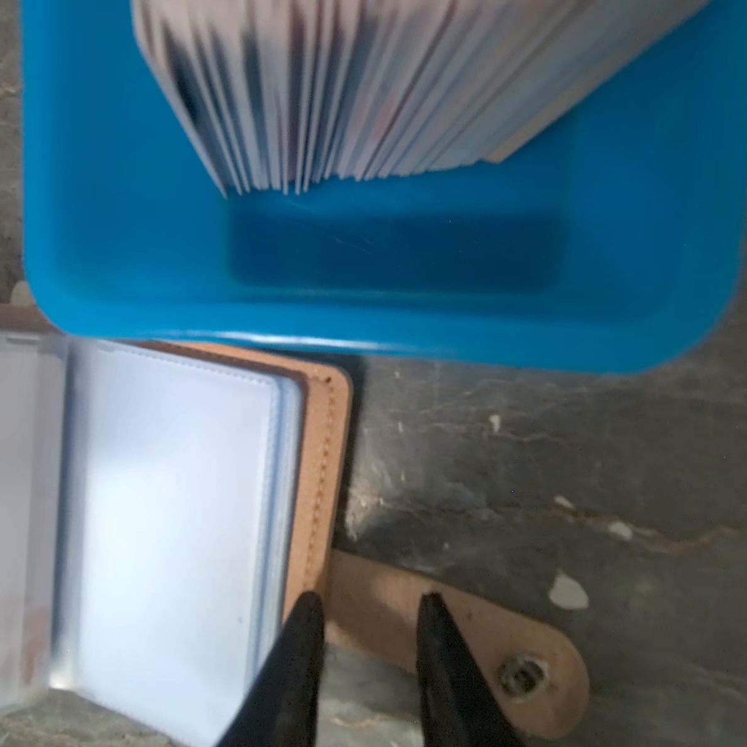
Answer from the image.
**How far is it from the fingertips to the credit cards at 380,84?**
approx 95 mm

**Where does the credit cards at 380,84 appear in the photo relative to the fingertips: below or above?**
above

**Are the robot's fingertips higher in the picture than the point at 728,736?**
yes

